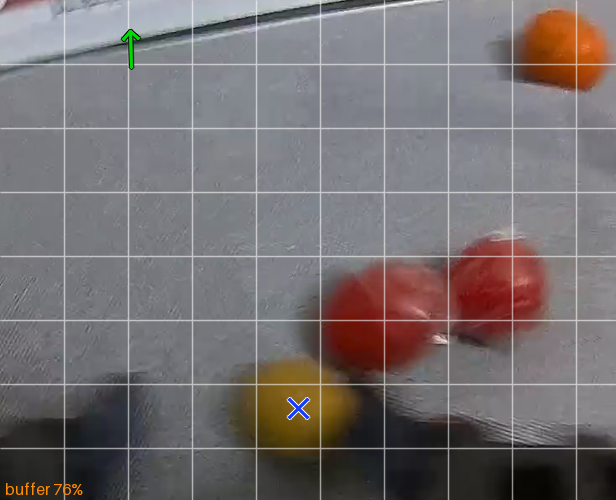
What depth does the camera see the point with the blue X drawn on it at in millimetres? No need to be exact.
146 mm
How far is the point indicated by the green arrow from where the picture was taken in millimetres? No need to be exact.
234 mm
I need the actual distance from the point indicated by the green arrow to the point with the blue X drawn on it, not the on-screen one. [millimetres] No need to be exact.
169 mm
